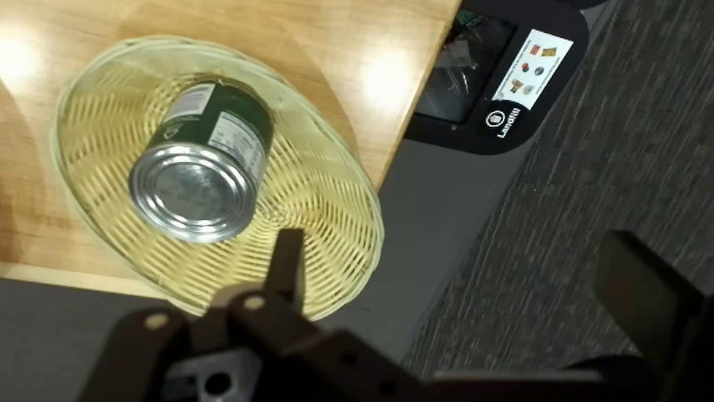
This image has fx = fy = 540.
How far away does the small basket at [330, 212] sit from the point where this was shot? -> 396 millimeters
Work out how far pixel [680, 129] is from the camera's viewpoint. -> 1679 millimeters
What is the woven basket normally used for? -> Holding or serving food or small items
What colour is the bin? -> Black
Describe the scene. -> A metal can with a green and white label lies in a pale woven basket on a light wooden table. Beside the table is a black landfill bin on a dark grey carpet. Dark gripper parts are visible along the bottom and right of the view.
